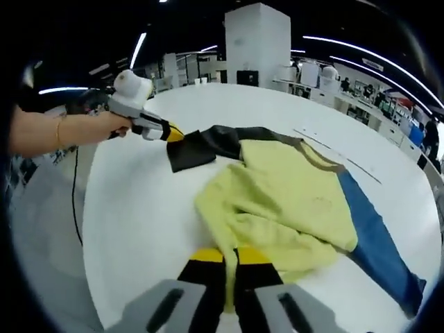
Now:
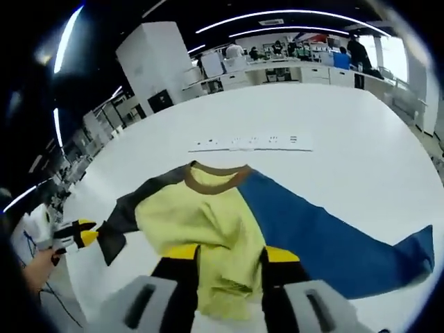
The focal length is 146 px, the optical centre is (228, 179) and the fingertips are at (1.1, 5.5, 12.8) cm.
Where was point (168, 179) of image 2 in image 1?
[280, 138]
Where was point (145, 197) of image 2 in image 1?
[254, 138]
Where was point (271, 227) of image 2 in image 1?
[354, 211]
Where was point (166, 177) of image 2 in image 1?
[278, 136]
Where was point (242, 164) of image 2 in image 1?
[339, 162]
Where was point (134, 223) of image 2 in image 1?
[235, 151]
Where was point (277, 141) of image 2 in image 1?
[361, 164]
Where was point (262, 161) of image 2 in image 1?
[351, 169]
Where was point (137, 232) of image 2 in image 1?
[231, 160]
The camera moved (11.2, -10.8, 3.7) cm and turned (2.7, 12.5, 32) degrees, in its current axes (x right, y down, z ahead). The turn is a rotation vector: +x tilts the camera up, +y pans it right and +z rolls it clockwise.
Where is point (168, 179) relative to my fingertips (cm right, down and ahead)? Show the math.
In image 1: (280, 138)
Lens distortion: too large to triangulate
Depth ≈ 29.3 cm
Right of the camera ≈ -12.6 cm
Down from the camera ≈ 0.0 cm
Offset = (right, down, depth) - fingertips = (-12.6, 0.0, 29.3) - (1.1, 5.5, 12.8) = (-13.7, -5.5, 16.5) cm
Between the fingers? no
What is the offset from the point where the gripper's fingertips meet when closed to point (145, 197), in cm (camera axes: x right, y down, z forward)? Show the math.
In image 1: (254, 138)
Lens distortion: too large to triangulate
Depth ≈ 26.5 cm
Right of the camera ≈ -17.1 cm
Down from the camera ≈ 3.7 cm
Offset = (right, down, depth) - fingertips = (-17.1, 3.7, 26.5) - (1.1, 5.5, 12.8) = (-18.2, -1.8, 13.7) cm
Between the fingers? no
